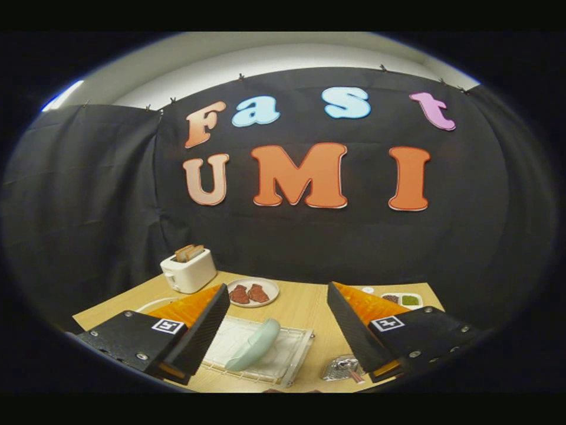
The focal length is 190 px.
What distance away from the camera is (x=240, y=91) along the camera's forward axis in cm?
65.6

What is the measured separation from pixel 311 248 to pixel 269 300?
0.253 m

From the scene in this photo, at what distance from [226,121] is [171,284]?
74.7cm

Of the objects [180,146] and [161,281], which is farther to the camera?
[180,146]

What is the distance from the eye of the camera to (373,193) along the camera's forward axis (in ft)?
1.911

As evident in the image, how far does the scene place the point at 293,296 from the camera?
601mm

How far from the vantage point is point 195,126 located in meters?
0.742

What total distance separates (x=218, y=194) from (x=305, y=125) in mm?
458

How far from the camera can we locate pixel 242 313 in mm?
506

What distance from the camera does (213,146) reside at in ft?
2.397

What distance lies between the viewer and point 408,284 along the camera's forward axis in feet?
1.819

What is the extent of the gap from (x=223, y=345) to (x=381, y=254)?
592mm

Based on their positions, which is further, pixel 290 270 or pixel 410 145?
pixel 290 270

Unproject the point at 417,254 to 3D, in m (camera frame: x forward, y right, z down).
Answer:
(0.558, 0.488, 0.163)

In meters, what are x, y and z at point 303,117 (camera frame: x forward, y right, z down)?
(0.614, 0.079, -0.389)

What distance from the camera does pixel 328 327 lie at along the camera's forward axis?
443 mm
